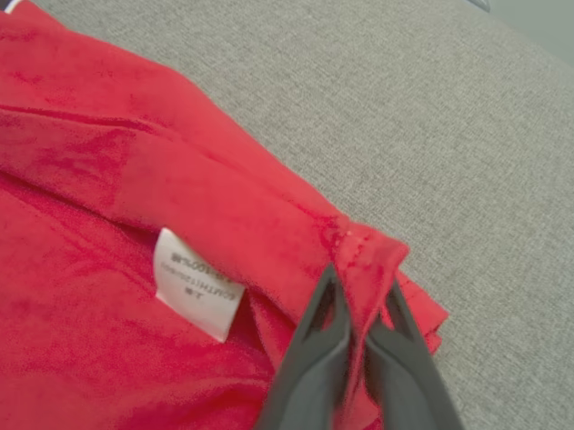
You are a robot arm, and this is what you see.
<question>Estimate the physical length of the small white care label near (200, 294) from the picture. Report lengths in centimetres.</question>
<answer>It's 2.9 cm long.</answer>
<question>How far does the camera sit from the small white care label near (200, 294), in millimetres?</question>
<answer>It's roughly 131 mm from the lens.</answer>
